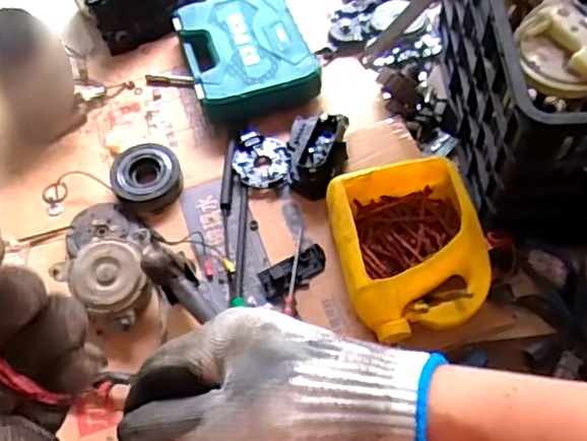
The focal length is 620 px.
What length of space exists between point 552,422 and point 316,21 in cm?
96.7

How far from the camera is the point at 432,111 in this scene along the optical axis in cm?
97.5

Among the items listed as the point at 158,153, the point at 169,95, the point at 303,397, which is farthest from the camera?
the point at 169,95

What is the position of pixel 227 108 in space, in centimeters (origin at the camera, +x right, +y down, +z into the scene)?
(-10.6, -18.1, 99.9)

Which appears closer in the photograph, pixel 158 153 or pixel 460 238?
pixel 460 238

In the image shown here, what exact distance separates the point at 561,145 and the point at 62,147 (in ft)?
2.460

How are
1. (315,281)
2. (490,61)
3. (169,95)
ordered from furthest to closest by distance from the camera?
1. (169,95)
2. (315,281)
3. (490,61)

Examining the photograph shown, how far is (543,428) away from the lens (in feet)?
0.733

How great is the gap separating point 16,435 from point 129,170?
730 mm

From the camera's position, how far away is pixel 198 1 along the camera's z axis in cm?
109.3

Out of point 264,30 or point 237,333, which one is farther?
point 264,30

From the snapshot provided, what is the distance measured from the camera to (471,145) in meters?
0.895

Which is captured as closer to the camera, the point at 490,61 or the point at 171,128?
the point at 490,61

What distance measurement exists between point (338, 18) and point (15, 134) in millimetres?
579

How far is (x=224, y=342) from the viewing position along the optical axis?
266 millimetres

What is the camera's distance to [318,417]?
0.238 m

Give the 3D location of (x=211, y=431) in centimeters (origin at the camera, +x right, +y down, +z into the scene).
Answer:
(-3.3, 8.6, 25.2)

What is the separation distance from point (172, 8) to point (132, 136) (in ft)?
0.811

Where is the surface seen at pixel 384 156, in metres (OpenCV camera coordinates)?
(0.138, -0.097, 0.941)

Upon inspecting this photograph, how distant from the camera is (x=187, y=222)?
3.014 feet

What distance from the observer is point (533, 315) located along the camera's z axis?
0.796 metres

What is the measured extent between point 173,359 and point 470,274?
1.900 ft

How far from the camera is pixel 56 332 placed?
23.4cm
